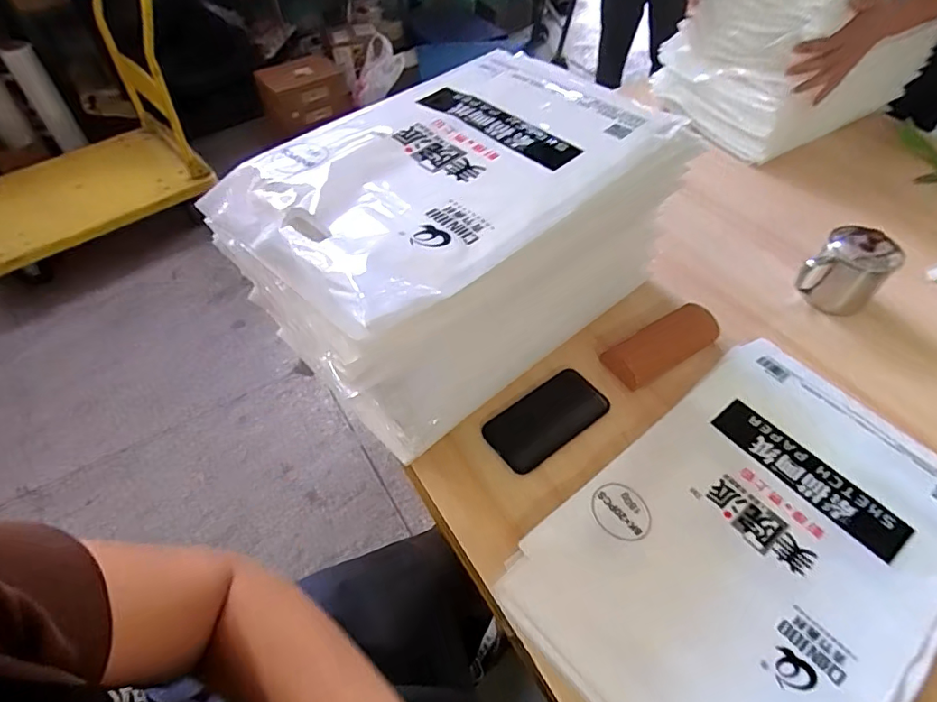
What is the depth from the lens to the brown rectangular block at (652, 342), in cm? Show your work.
Edges: (614, 375), (713, 315)
Actual span across the view ≈ 15.2 cm
Apparent span = √((713 - 614)² + (375 - 315)²) = 116 px
Focal length ≈ 520 px
Depth = focal length · actual span / apparent span = 520 · 15.2 / 116 = 68.1 cm
